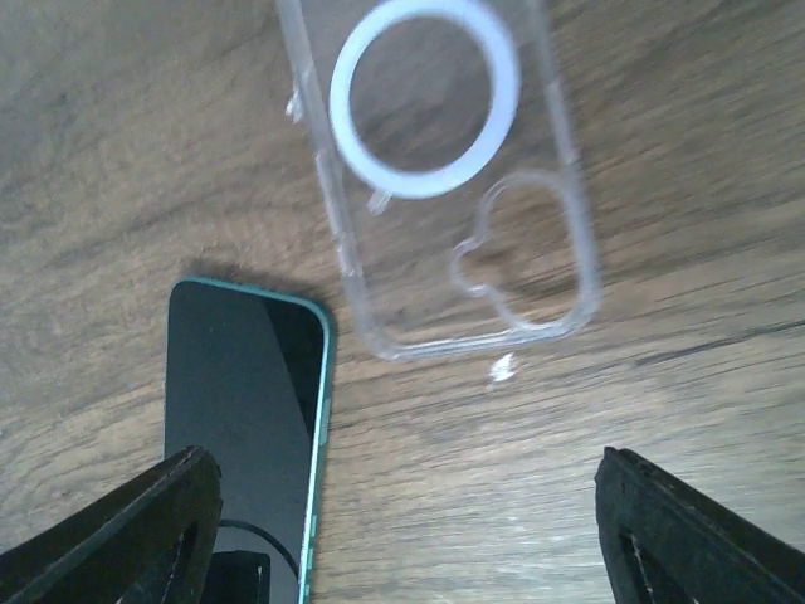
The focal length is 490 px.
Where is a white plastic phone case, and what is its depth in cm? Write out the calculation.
Location: (432, 106)
Opposite edges: (323, 186), (571, 140)
Apparent size = √((571 − 323)² + (186 − 140)²) = 252 px
Actual size ≈ 8.0 cm
Depth = focal length × actual size / apparent size = 490 × 8.0 / 252 = 15.6 cm
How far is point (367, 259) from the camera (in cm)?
16.5
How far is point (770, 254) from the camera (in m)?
0.124
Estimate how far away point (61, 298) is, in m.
0.225
